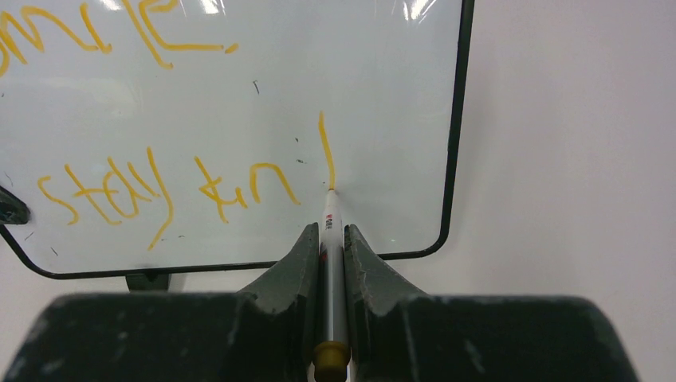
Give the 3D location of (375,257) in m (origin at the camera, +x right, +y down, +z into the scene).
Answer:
(0.012, 0.020, 0.105)

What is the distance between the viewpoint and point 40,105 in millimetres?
198

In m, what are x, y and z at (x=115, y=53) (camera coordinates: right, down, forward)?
(-0.118, -0.075, 0.184)

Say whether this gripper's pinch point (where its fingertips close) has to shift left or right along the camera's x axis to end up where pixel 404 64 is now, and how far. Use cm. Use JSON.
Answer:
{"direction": "right", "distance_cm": 3.9}

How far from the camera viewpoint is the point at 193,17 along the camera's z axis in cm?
17.5

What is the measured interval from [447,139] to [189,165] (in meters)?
0.164

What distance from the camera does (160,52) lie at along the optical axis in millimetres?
183

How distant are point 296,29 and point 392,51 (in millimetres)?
52

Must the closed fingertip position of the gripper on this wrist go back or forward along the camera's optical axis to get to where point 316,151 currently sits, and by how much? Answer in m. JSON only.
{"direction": "forward", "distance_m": 0.066}

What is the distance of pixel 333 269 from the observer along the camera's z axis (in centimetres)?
11.0

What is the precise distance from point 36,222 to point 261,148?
0.581 feet

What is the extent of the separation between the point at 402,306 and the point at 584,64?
415 millimetres

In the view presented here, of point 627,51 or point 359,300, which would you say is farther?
point 627,51

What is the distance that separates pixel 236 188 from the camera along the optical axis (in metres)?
0.229

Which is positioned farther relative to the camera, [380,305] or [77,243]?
[77,243]

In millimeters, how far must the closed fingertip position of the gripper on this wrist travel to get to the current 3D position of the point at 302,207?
91

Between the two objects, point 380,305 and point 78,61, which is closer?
point 380,305

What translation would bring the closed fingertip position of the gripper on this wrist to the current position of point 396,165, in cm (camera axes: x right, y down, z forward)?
(4.0, -3.4, 7.3)

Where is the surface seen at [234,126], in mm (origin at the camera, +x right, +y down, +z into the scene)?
(-61, -40, 206)

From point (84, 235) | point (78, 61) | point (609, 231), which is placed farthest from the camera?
point (609, 231)

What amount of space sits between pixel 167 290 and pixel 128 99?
0.151 m

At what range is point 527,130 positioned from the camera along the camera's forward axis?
31.6cm

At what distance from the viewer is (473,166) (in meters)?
0.302

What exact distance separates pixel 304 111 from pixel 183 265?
0.156m

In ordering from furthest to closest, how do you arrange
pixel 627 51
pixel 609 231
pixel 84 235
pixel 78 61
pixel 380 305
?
pixel 627 51 → pixel 609 231 → pixel 84 235 → pixel 78 61 → pixel 380 305

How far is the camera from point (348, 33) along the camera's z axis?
18.0cm

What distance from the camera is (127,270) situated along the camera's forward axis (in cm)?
26.6
